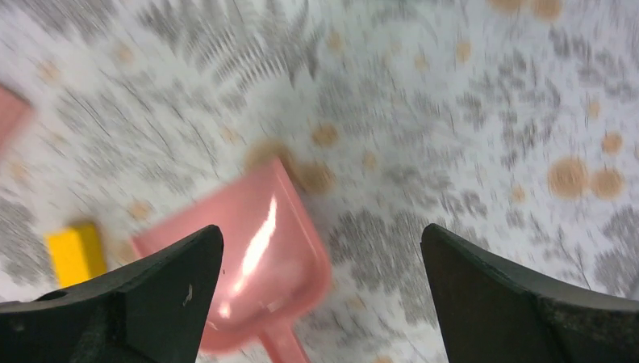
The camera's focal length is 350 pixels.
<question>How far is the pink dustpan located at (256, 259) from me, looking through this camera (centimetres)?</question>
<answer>Maybe 31 cm.</answer>
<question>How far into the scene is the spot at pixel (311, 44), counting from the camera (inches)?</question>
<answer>About 12 in from the camera.</answer>
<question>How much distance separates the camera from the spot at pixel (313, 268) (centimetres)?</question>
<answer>It's roughly 31 cm from the lens.</answer>
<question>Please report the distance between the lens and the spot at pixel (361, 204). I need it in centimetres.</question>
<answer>31 cm, roughly.</answer>
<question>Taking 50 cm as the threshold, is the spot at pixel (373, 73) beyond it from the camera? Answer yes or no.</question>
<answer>No</answer>
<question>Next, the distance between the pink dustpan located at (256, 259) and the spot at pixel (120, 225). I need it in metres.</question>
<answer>It comes to 0.12 m.</answer>
